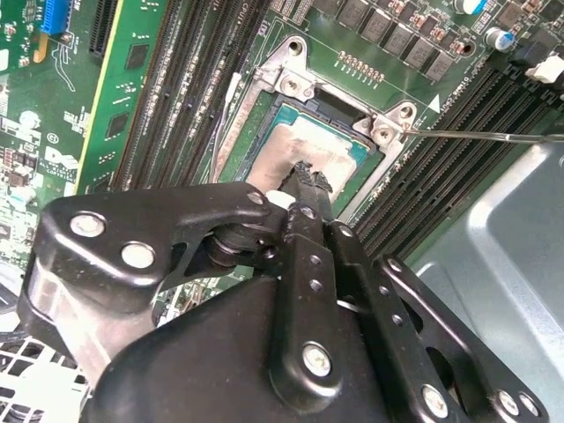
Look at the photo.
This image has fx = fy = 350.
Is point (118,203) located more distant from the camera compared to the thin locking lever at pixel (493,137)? nope
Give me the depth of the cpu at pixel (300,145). approx. 15.7 centimeters
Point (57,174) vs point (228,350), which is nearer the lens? point (228,350)
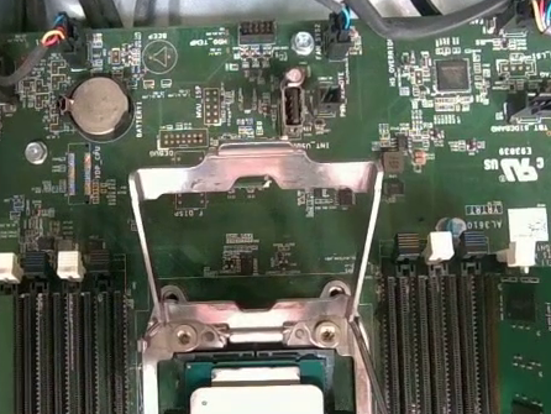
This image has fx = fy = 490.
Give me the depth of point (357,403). approx. 16.0 centimeters
